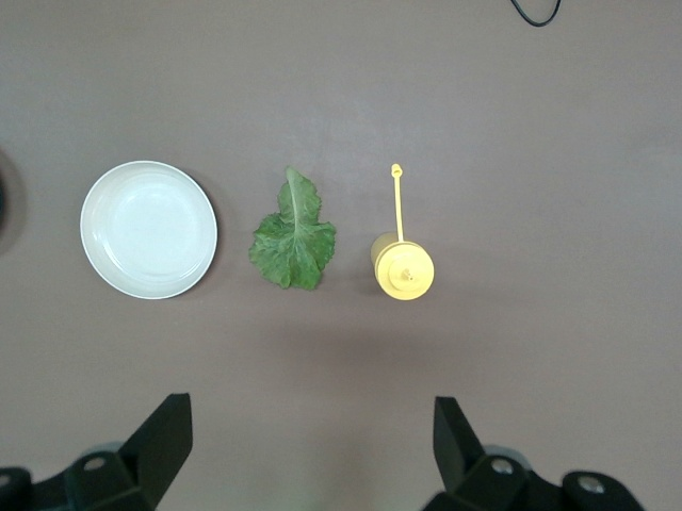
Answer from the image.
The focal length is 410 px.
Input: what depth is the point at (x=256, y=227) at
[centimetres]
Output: 60.6 centimetres or so.
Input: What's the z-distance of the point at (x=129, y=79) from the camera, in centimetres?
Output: Looks like 58.2 centimetres.
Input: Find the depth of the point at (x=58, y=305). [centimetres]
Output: It's roughly 62.9 centimetres from the lens.
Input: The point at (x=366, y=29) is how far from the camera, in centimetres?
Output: Roughly 56.6 centimetres.
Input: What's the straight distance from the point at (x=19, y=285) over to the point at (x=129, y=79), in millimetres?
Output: ~357 millimetres
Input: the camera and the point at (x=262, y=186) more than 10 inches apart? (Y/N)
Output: Y.
